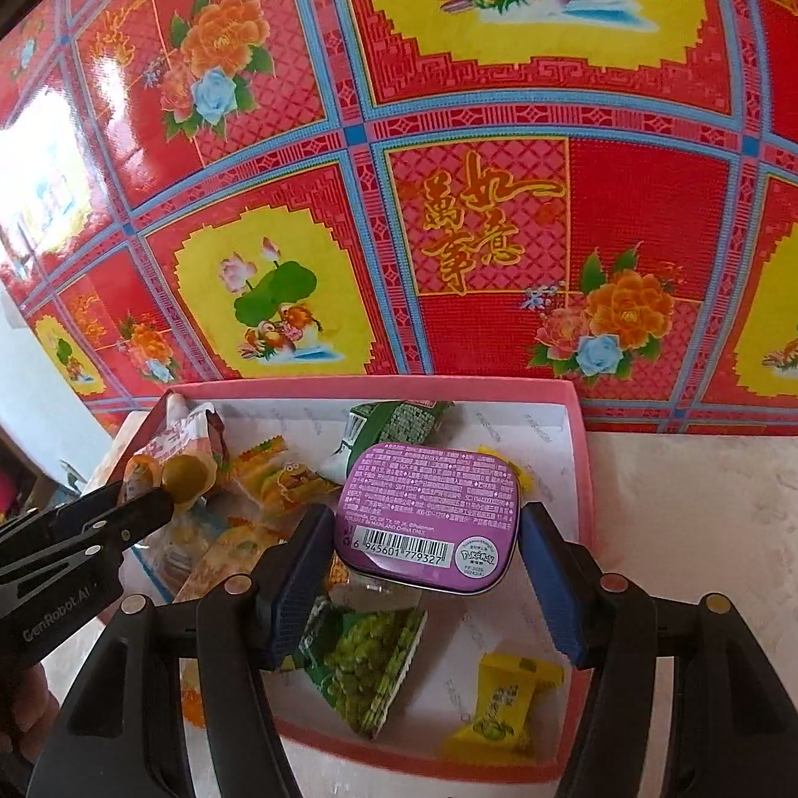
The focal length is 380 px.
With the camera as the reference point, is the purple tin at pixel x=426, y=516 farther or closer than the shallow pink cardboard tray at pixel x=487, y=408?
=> closer
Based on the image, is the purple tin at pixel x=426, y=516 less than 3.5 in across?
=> yes
